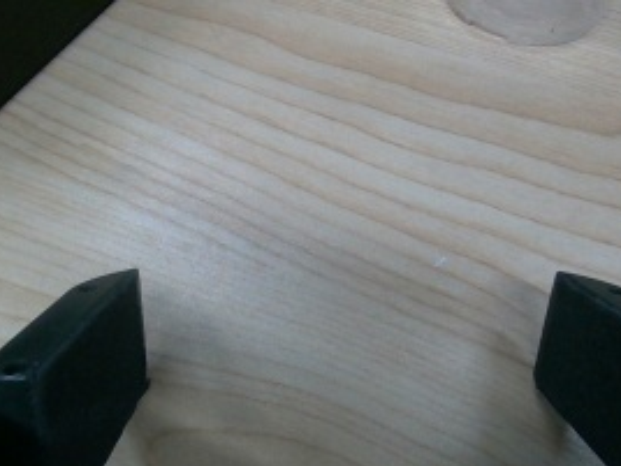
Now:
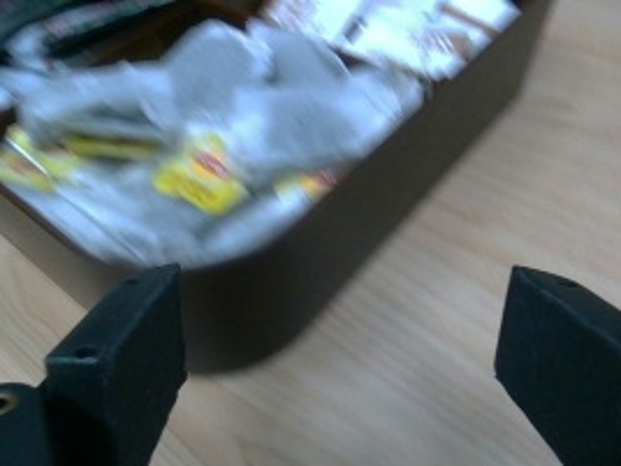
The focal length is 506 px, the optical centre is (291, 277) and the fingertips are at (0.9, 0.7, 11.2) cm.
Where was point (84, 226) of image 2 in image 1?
out of view
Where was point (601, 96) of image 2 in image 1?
out of view
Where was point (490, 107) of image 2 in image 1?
out of view
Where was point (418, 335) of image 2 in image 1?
[120, 120]
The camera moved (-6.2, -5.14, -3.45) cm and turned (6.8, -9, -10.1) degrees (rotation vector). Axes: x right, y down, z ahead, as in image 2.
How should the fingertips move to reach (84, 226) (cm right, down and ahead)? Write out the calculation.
Match in image 1: out of view, so can't triangulate
Depth: about 14.9 cm
Right of the camera = (x - centre x) * depth / focal length = (84 - 291) * 14.9 / 506 = -6.1 cm
Down from the camera = (y - centre y) * depth / focal length = (226 - 277) * 14.9 / 506 = -1.5 cm
From the fingertips = (right, down, depth) - fingertips = (-6.1, -1.5, 14.9) - (0.9, 0.7, 11.2) = (-7.0, -2.2, 3.7) cm
Would the fingertips close on that exact spot? no
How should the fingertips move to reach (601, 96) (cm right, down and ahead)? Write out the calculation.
Match in image 1: out of view, so can't triangulate
Depth: about 25.0 cm
Right of the camera: about 15.5 cm
Down from the camera: about -9.1 cm
From the fingertips = (right, down, depth) - fingertips = (15.5, -9.1, 25.0) - (0.9, 0.7, 11.2) = (14.6, -9.8, 13.8) cm
Would the fingertips close on that exact spot? no
